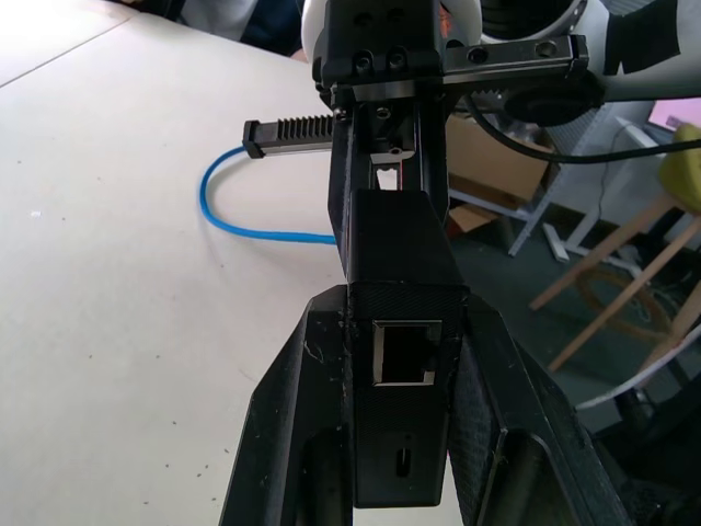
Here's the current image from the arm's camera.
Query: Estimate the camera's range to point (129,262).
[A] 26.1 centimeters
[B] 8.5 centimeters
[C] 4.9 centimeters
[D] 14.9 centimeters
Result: A
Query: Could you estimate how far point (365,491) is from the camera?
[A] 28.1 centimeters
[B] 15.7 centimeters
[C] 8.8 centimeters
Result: C
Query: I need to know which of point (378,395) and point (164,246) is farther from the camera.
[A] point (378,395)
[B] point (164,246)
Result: B
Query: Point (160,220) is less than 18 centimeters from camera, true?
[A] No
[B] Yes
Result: A
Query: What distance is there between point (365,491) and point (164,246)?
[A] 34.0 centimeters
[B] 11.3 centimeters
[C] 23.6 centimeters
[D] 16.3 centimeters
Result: C
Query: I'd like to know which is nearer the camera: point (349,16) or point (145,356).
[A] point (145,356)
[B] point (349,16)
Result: B
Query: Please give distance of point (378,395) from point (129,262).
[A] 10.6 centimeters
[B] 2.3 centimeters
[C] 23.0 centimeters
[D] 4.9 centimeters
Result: C
